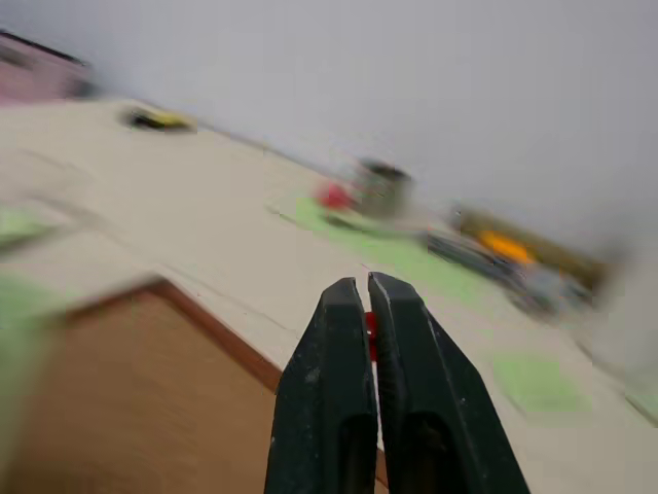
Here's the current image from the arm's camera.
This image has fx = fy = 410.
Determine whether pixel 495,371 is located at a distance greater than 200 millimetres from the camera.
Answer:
yes
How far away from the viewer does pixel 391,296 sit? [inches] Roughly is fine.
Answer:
Pixel 391,296 sits about 3 inches away.
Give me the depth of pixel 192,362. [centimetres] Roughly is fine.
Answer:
Roughly 30 centimetres from the viewpoint.
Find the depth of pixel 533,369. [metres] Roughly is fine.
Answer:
Roughly 0.40 metres.
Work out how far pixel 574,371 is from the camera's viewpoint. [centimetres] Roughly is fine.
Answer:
About 42 centimetres from the camera.
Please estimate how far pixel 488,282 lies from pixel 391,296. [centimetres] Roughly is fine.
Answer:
~51 centimetres
